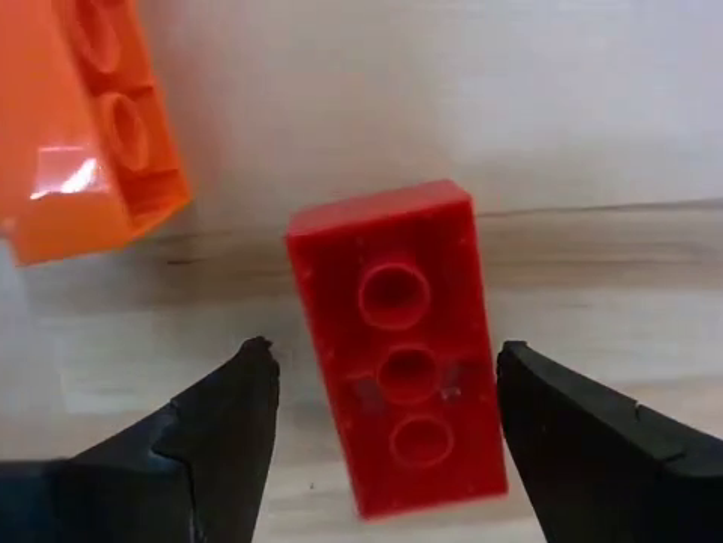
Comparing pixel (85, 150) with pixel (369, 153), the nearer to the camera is pixel (85, 150).
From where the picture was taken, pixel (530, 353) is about 10 cm away.
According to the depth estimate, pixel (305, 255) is 9 cm from the camera.
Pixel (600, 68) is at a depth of 10 cm.
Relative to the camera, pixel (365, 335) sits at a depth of 9 cm.
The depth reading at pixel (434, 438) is 10 cm.
